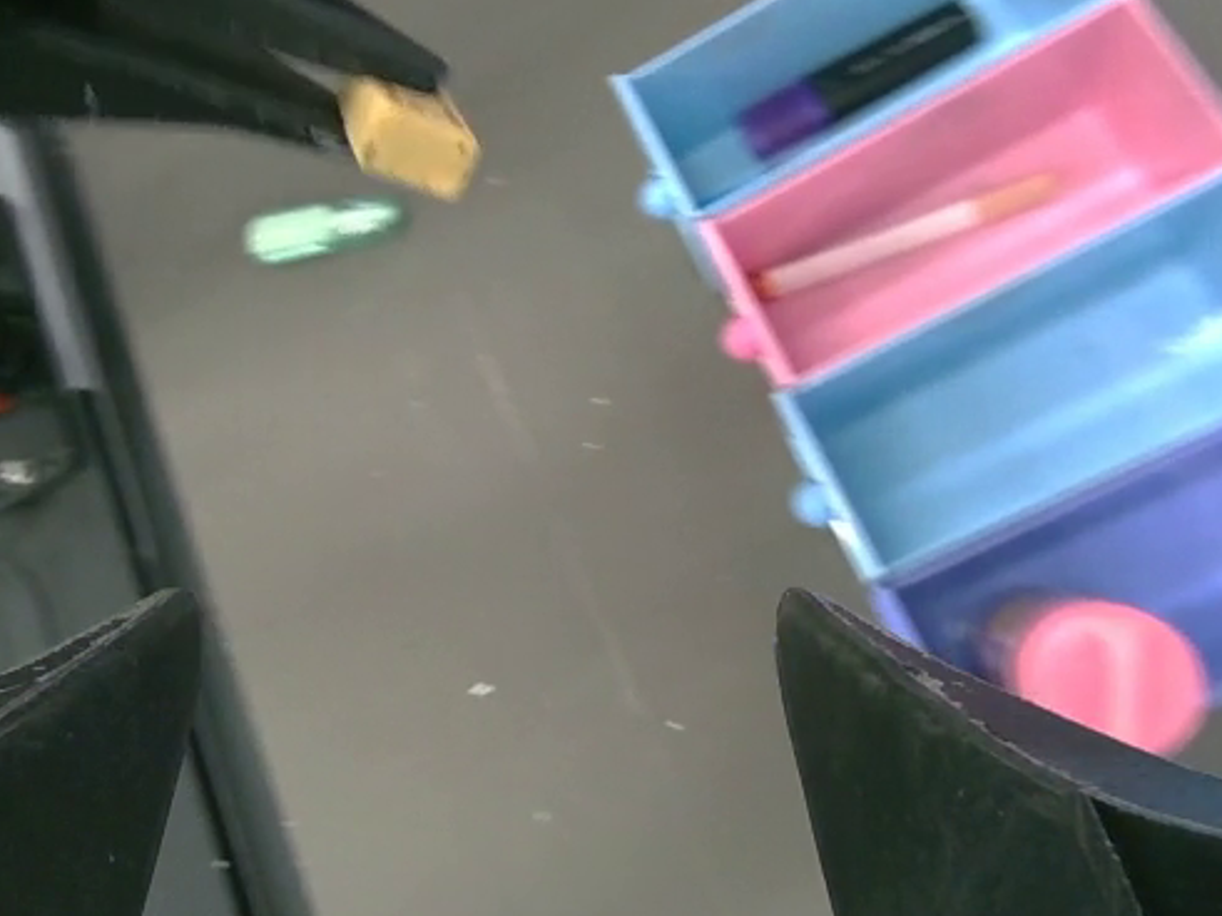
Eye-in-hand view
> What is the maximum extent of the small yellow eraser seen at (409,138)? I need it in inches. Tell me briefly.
About 1.1 inches.
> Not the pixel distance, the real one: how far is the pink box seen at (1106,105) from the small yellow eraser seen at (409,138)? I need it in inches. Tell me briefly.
Close to 13.4 inches.
